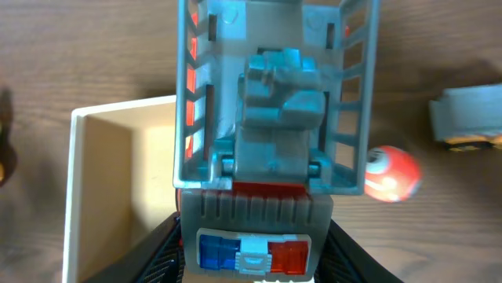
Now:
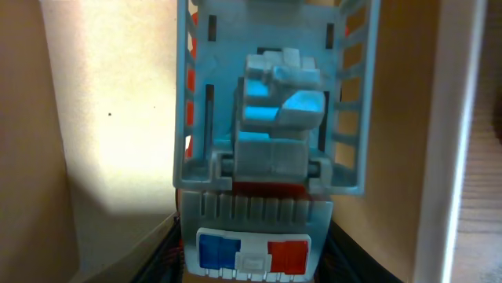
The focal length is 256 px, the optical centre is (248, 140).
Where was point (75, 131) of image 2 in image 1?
[138, 187]
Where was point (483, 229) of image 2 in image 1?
[374, 244]
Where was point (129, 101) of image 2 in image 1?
[163, 171]
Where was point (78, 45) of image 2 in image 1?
[144, 147]
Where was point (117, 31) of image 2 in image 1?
[160, 140]
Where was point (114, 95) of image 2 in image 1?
[156, 169]
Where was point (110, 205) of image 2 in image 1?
[149, 227]
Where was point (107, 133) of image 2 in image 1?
[152, 187]
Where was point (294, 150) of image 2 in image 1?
moved
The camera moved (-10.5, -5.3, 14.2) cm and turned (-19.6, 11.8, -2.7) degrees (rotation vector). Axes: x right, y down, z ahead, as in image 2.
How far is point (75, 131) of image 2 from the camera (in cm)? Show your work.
In image 1: (138, 187)
Lens distortion: small
Corrected for the turn = (138, 187) rotated by (19.6, -11.8, 2.7) degrees = (68, 91)
Disparity in y = 91 − 131 = -40 px
Pixels from centre = 91 − 140 = -49 px
Depth = (focal length × move down − pixels from centre × move ahead) ÷ disparity = (256 × (-5.3) − (-49) × 14.2) ÷ (-40) = (-1356.8 − (-695.8)) ÷ (-40) = -661 ÷ (-40) = 16.5 cm
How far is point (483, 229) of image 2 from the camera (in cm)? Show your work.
In image 1: (374, 244)
Lens distortion: small
Corrected for the turn = (374, 244) rotated by (19.6, -11.8, 2.7) degrees = (305, 151)
Disparity in x = 305 − 483 = -178 px
Pixels from centre = 305 − 248 = 57 px
Depth = (focal length × move right − pixels from centre × move ahead) ÷ disparity = (256 × (-10.5) − 57 × 14.2) ÷ (-178) = (-2688 − 809.4) ÷ (-178) = -3497.4 ÷ (-178) = 19.6 cm
